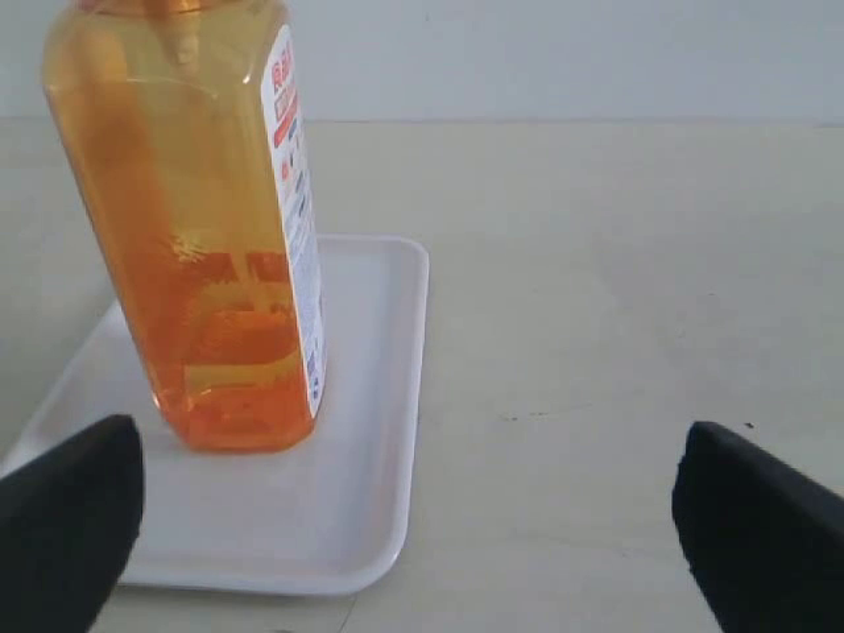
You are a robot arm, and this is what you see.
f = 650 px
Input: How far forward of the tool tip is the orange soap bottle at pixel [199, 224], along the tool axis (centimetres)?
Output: 14.1 centimetres
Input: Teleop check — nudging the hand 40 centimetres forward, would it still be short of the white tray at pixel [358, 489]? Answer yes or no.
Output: no
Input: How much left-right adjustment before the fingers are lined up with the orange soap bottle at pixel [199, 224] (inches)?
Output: left: 3.2 inches
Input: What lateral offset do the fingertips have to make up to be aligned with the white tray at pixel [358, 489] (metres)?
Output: left: 0.027 metres
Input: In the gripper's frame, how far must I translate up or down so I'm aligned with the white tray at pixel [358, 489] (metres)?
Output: down: 0.125 metres
